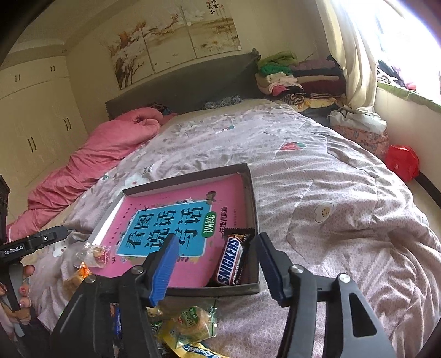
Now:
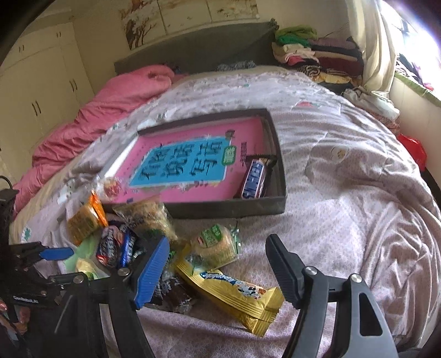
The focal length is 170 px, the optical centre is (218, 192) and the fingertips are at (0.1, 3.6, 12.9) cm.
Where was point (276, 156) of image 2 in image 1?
[254, 229]
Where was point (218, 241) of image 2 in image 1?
[195, 323]
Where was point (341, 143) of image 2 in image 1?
[326, 199]
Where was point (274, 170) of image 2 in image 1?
[252, 243]
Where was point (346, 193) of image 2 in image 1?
[331, 252]
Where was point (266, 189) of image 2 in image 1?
[242, 268]
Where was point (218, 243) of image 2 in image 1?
[196, 324]
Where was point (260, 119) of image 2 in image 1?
[241, 177]
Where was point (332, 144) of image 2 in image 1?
[316, 202]
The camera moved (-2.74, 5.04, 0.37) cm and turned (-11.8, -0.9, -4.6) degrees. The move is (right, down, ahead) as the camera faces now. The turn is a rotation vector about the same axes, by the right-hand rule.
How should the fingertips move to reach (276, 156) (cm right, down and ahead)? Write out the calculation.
Match in image 1: (254, 229)
Lens distortion: too large to triangulate
Estimated depth ≈ 19.7 cm
Right of the camera ≈ 7.2 cm
Down from the camera ≈ -4.5 cm
From the fingertips = (right, down, depth) − fingertips = (7.2, -4.5, 19.7) − (0.1, 3.6, 12.9) = (7.1, -8.1, 6.8) cm
Between the fingers? no
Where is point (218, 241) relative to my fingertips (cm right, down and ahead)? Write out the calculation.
Match in image 1: (195, 323)
Lens distortion: too large to triangulate
Estimated depth ≈ 14.1 cm
Right of the camera = (x − centre x) × depth ÷ focal length = (218 − 218) × 14.1 ÷ 170 = 0.0 cm
Down from the camera = (y − centre y) × depth ÷ focal length = (241 − 192) × 14.1 ÷ 170 = 4.1 cm
From the fingertips = (right, down, depth) − fingertips = (0.0, 4.1, 14.1) − (0.1, 3.6, 12.9) = (-0.1, 0.5, 1.2) cm
Between the fingers? maybe
